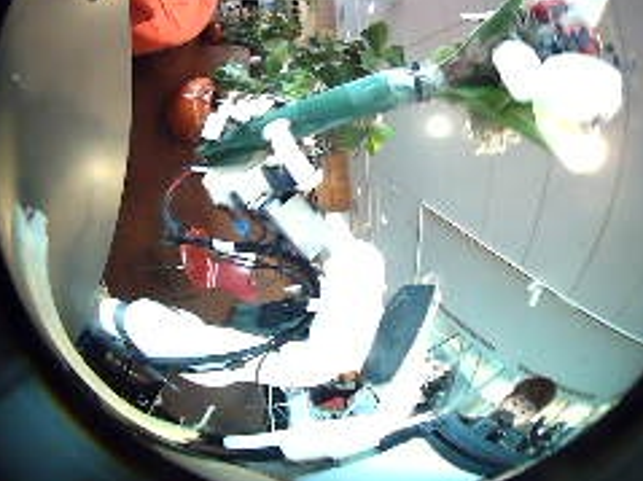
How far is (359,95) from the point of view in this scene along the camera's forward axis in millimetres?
131

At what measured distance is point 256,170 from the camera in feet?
0.663

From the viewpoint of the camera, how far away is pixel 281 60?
79.3cm

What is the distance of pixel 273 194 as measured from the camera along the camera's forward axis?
0.673 feet

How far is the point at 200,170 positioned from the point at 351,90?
328 mm

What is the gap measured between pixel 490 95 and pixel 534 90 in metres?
0.033

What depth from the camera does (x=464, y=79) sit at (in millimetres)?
93

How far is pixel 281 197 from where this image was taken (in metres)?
0.199

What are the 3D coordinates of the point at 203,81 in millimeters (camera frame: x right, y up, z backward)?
(-1150, 1232, -1316)

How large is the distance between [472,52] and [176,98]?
83.61 inches

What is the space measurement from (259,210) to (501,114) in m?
0.228

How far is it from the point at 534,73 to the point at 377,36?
6.058 ft

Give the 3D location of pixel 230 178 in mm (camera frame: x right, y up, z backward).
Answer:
(-102, 59, -213)

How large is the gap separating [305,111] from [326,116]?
0.021 m

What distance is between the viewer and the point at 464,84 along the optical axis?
0.097 m

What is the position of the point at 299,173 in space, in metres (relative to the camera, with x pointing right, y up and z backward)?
(-0.020, 0.057, -0.174)

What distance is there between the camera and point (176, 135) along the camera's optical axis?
61.61 inches

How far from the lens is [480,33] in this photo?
2.36 inches
